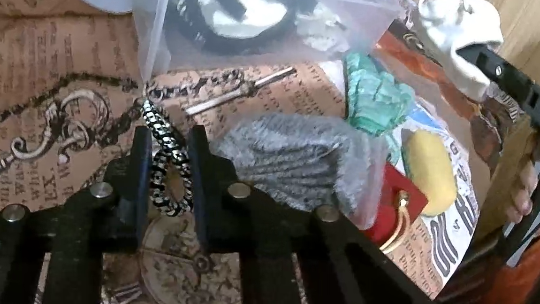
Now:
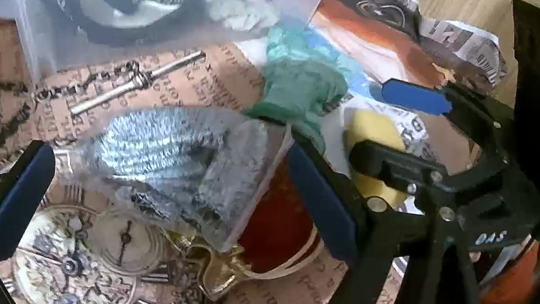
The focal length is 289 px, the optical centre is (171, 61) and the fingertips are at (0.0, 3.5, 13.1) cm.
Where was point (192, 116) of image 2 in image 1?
[320, 122]
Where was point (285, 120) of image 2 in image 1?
[376, 132]
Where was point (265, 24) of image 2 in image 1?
[338, 48]
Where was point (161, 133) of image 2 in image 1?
[296, 136]
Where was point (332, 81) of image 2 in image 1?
[401, 104]
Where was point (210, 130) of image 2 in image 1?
[337, 135]
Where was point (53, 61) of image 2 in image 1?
[167, 61]
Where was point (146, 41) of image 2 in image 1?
[249, 51]
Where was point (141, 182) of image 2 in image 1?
[278, 179]
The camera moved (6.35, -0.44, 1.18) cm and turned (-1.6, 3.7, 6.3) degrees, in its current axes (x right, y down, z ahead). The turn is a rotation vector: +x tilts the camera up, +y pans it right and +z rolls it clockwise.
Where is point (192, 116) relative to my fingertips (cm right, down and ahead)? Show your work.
Same point in image 1: (320, 122)
Lens distortion: too large to triangulate
Depth ≈ 13.1 cm
Right of the camera = (x - centre x) * depth / focal length = (192 - 171) * 13.1 / 289 = 1.0 cm
Down from the camera = (y - centre y) * depth / focal length = (116 - 61) * 13.1 / 289 = 2.5 cm
From the fingertips = (right, down, depth) - fingertips = (1.0, 2.5, 13.1) - (0.0, 3.5, 13.1) = (1.0, -1.0, 0.0) cm
Would closing now pinch that exact spot? yes
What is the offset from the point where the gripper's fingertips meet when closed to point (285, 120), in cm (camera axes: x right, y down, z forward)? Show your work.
Same point in image 1: (376, 132)
Lens distortion: too large to triangulate
Depth ≈ 14.3 cm
Right of the camera ≈ 6.1 cm
Down from the camera ≈ 3.1 cm
From the fingertips = (right, down, depth) - fingertips = (6.1, 3.1, 14.3) - (0.0, 3.5, 13.1) = (6.1, -0.4, 1.2) cm
Would closing now pinch that exact spot? no
